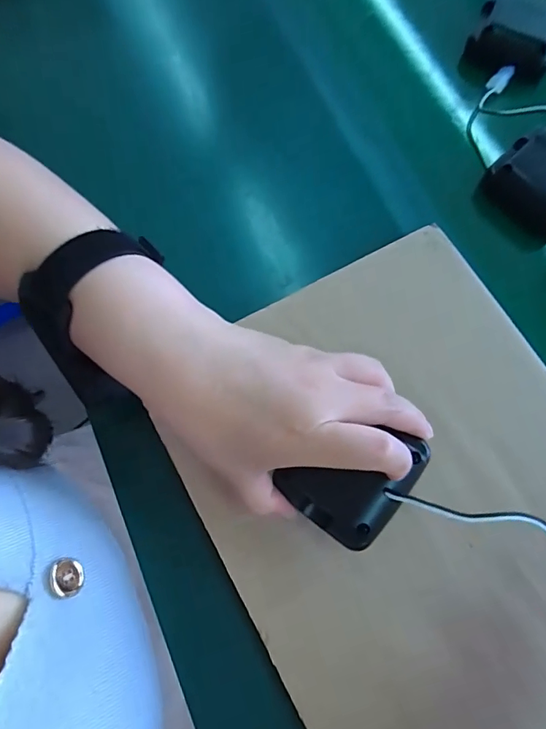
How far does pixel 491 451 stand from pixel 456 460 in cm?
2.7

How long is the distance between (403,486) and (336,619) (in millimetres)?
106

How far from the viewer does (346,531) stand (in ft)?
0.791

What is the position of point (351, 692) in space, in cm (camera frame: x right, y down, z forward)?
(4.7, 19.8, 27.4)

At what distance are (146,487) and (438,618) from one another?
7.78 inches

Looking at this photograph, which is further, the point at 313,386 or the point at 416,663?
the point at 416,663

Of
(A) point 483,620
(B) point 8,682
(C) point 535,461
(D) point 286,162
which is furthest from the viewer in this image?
(D) point 286,162

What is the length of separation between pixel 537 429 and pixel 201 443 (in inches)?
8.89

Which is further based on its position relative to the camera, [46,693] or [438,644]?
[438,644]

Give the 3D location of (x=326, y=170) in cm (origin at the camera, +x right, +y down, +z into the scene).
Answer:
(8.0, -28.9, 69.6)

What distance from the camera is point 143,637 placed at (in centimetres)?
27.0

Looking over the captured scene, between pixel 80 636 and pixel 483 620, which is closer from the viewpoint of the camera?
pixel 80 636

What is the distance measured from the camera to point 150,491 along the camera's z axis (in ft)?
0.961

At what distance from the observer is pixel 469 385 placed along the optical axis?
31.2 cm

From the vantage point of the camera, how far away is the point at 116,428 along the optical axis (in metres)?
0.291

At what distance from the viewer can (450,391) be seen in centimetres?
30.8

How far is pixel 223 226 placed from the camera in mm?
774

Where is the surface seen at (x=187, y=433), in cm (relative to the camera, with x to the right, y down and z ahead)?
(-4.2, 3.4, 22.6)

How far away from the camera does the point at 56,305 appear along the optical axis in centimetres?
22.7

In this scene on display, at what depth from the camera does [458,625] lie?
27.3cm

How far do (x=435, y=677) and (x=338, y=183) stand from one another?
25.11 inches

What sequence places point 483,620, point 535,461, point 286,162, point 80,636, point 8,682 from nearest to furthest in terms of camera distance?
point 8,682, point 80,636, point 483,620, point 535,461, point 286,162

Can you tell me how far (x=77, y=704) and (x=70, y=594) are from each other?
4.4cm
